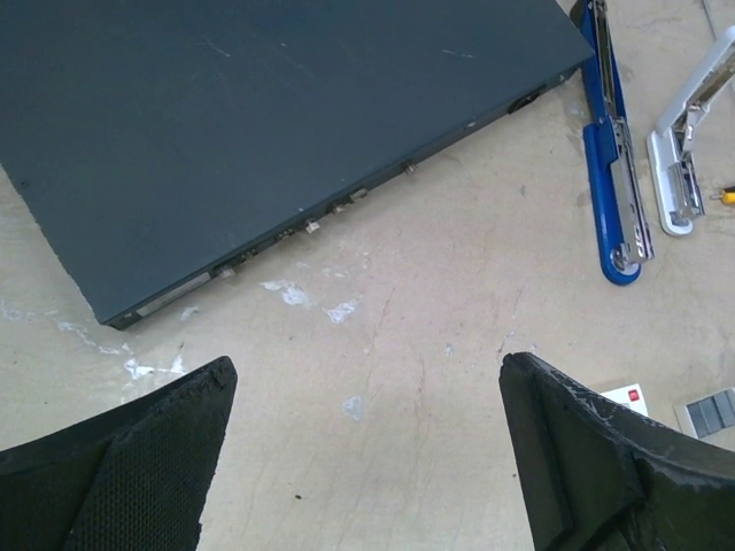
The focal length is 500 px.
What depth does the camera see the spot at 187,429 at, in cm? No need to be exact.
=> 11 cm
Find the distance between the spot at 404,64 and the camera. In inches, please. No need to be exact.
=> 15 in
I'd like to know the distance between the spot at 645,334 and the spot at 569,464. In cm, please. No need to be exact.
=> 37 cm
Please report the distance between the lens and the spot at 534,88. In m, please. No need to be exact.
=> 0.40 m
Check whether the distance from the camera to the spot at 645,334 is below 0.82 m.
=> Yep
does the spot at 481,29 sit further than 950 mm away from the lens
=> Nope
